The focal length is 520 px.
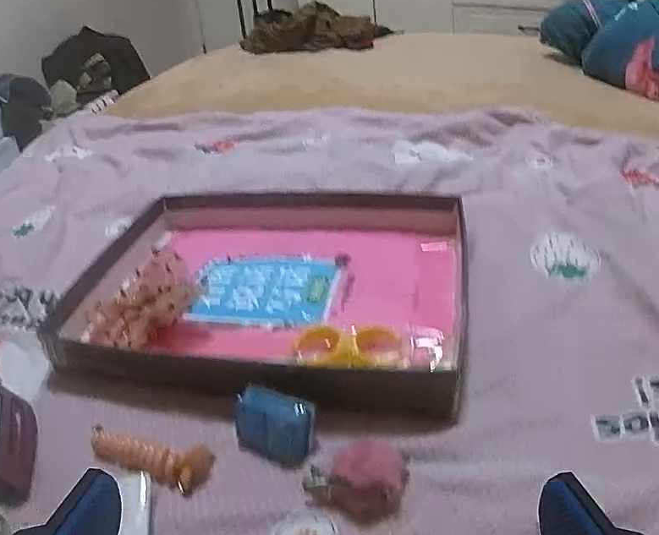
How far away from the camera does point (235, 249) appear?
484 millimetres

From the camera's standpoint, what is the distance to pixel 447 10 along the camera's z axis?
2.386 m

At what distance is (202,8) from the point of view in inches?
125.38

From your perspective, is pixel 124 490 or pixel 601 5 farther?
pixel 601 5

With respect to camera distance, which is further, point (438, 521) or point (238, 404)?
point (238, 404)

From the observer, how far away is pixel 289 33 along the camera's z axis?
1420mm

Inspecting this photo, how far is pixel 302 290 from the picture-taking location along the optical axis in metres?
0.414

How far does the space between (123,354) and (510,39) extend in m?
1.619

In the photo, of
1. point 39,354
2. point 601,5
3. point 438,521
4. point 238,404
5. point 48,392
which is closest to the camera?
point 438,521

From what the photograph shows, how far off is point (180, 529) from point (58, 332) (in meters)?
0.205

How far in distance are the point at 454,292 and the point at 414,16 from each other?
2.463m

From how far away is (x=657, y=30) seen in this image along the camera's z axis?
34.82 inches

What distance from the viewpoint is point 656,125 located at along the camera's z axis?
2.534 feet

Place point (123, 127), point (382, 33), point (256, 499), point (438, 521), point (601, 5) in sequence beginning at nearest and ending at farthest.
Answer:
point (438, 521)
point (256, 499)
point (123, 127)
point (601, 5)
point (382, 33)

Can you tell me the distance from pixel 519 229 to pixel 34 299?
454 mm

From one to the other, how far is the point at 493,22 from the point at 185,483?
268.0cm

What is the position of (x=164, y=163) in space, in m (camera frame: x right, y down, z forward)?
(-0.222, -0.145, 0.674)

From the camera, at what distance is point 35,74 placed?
6.646 ft

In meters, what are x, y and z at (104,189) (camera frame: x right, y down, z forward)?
(-0.291, -0.108, 0.629)

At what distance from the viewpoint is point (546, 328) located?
34.1cm

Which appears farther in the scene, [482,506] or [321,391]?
[321,391]

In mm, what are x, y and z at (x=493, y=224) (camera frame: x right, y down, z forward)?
(150, -42, 462)

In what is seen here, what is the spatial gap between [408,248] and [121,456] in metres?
0.296
